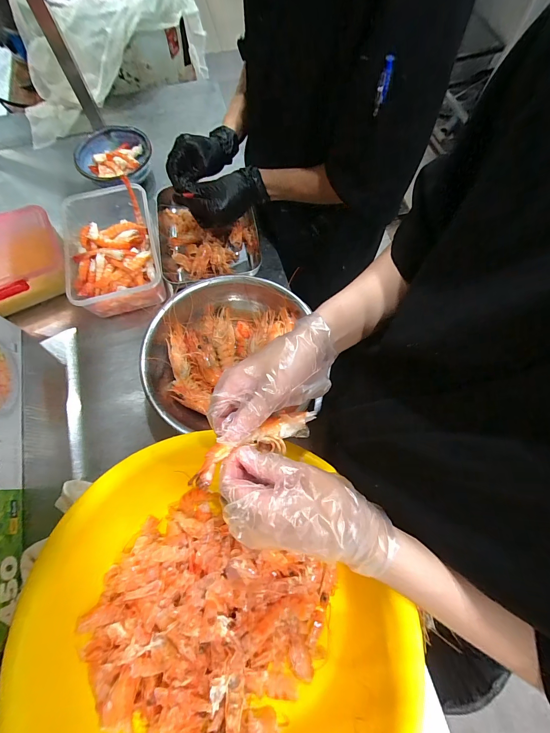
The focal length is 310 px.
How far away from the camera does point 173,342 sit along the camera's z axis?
0.517 metres

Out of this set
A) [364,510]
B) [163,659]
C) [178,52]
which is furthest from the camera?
[178,52]

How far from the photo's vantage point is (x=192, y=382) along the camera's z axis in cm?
51.3

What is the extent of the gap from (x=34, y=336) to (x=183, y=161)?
421mm

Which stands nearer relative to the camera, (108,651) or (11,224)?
(108,651)

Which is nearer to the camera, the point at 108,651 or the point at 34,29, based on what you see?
the point at 108,651

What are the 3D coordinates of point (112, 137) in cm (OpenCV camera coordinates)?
(-34.9, -49.2, 66.6)

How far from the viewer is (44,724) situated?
320 mm

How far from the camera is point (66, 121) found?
2.411 feet

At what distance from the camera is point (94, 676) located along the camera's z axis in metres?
0.365

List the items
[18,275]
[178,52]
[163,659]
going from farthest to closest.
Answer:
[178,52] → [18,275] → [163,659]

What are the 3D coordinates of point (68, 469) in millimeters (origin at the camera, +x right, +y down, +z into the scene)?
(-357, 178, 537)

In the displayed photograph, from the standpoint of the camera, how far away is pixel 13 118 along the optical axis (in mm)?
736

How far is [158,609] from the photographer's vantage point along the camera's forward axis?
1.320 ft

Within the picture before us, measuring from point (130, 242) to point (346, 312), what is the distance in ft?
1.588

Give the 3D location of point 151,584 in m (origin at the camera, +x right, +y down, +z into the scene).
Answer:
(-0.161, 0.284, 0.404)

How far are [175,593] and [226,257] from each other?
559mm

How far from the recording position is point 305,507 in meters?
0.240

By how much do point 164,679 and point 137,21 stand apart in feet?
3.743

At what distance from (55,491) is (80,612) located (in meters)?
0.204

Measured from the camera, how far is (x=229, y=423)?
28.6 cm

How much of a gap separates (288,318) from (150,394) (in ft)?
0.813

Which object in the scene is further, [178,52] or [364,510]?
[178,52]
